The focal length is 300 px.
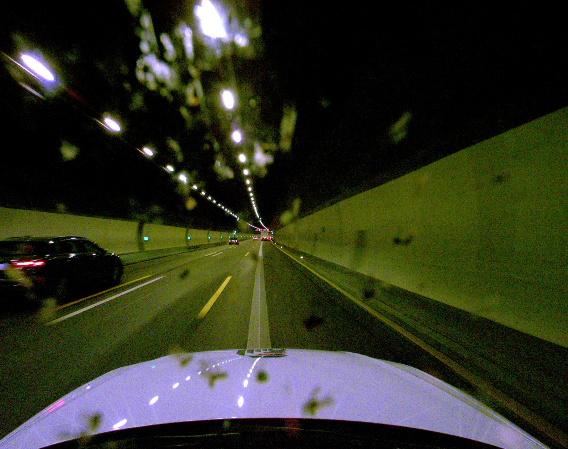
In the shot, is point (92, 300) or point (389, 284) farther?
point (389, 284)

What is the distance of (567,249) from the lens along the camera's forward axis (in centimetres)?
430

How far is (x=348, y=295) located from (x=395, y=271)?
1994mm

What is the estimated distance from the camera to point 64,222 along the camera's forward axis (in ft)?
60.5

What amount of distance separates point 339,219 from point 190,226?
40.8 meters

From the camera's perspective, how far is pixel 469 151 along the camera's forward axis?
19.4 ft

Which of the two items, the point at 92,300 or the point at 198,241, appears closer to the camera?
the point at 92,300

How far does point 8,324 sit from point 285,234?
4623cm

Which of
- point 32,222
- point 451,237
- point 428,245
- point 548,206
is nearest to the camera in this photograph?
point 548,206

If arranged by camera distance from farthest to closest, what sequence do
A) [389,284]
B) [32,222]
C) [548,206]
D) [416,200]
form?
[32,222] > [389,284] > [416,200] > [548,206]

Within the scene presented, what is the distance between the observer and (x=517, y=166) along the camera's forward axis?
5.04m

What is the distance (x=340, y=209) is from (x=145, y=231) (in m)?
24.9

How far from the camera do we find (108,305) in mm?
6414

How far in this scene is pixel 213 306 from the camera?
21.5 ft

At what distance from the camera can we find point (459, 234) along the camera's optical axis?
647 centimetres

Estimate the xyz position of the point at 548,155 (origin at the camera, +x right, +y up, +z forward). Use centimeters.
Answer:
(357, 92, 452)

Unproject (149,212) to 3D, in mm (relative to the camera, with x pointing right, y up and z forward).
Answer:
(-14647, 1258, 31480)

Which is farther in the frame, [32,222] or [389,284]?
[32,222]

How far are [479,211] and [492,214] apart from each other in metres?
0.28

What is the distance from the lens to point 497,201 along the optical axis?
5.47m

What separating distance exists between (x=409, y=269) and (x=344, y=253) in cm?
618

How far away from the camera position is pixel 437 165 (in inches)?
273

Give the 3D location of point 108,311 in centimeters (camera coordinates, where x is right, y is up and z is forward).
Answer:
(-358, -175, 578)
